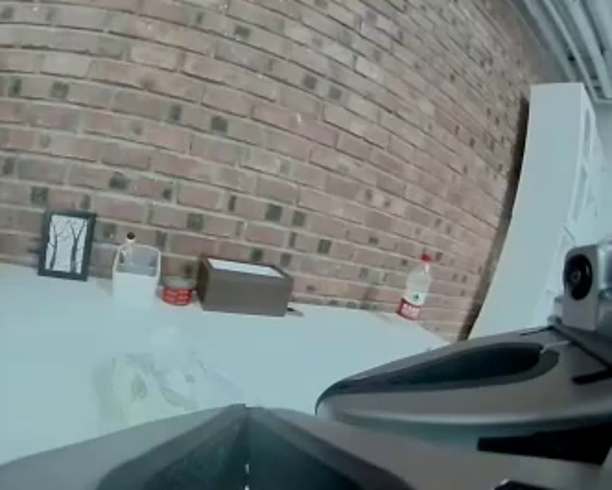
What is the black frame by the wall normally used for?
It is normally used to display a picture or photo.
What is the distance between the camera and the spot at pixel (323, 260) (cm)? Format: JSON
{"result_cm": 81.4}
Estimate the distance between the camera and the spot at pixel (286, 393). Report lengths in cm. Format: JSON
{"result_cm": 36.9}
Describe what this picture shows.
A white table against a brick wall holds a framed picture of trees, a few containers, a bottle and some clear plastic, with parts of a gripper in the foreground.
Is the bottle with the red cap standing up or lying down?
Standing upright
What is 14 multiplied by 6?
14 multiplied by 6 is 84.
